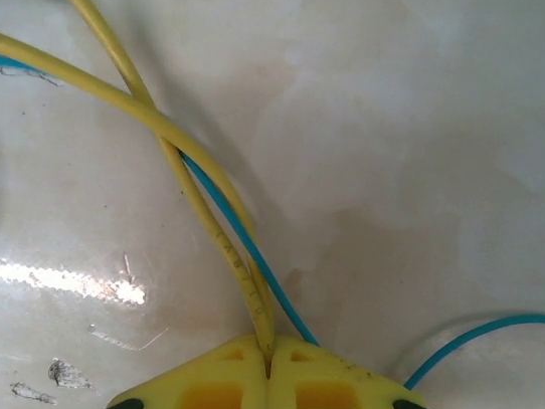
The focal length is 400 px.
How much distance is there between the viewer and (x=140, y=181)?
0.09 meters

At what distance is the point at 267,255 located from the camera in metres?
0.09

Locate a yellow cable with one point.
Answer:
(162,128)

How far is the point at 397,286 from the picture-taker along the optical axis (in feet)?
0.30

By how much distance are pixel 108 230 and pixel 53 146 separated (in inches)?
0.83

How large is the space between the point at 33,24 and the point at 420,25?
7.8cm

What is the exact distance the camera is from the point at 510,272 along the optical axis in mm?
93

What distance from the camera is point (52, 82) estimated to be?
0.08 m

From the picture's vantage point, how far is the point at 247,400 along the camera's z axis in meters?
0.06

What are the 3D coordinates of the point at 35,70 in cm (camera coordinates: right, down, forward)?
(-4.8, -2.7, 8.0)

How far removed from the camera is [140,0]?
0.255 feet

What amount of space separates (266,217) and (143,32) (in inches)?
1.80

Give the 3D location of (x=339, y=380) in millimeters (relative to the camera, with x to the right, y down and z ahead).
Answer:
(12, 32, 71)

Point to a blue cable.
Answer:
(247, 243)

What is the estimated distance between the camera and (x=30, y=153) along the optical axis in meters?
0.08

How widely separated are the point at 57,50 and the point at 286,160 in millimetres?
52
